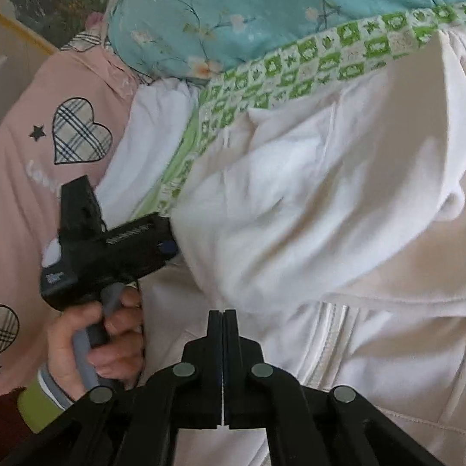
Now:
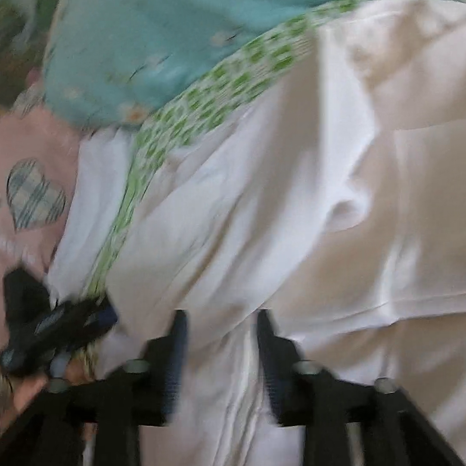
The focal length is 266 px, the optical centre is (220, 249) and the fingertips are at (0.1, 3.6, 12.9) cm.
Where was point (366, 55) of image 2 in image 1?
out of view
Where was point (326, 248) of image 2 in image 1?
[425, 234]
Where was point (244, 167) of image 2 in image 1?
[343, 139]
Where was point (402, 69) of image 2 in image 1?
out of view
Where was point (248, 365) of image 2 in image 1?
[327, 337]
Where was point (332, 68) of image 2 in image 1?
[454, 72]
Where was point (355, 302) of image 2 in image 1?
[455, 289]
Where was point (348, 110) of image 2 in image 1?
out of view
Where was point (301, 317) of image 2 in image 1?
[401, 295]
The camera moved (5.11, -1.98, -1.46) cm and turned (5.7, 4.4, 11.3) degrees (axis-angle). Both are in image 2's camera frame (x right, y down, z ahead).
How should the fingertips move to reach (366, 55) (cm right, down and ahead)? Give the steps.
In image 1: out of view, so can't triangulate
Depth by eye ≈ 16.1 cm
Right of the camera ≈ 13.1 cm
Down from the camera ≈ -17.3 cm
Offset = (right, down, depth) - fingertips = (13.1, -17.3, 16.1) - (0.1, 3.6, 12.9) = (13.0, -20.9, 3.2) cm
If I closed now, would that point be between the fingertips? no
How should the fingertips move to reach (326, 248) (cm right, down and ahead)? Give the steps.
In image 1: (425, 234)
Lens distortion: too large to triangulate
Depth by eye ≈ 16.0 cm
Right of the camera ≈ 6.8 cm
Down from the camera ≈ -0.1 cm
Offset = (right, down, depth) - fingertips = (6.8, -0.1, 16.0) - (0.1, 3.6, 12.9) = (6.7, -3.7, 3.1) cm
If I closed now, would that point be between the fingertips? no
